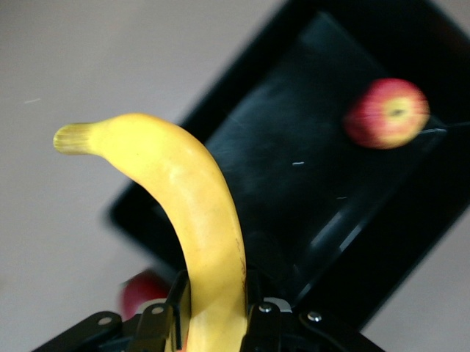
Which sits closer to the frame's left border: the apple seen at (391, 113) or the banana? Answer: the banana
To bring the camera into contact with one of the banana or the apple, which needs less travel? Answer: the banana
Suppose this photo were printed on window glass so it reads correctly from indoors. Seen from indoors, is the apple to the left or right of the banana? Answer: right
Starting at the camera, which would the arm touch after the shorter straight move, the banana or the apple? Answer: the banana
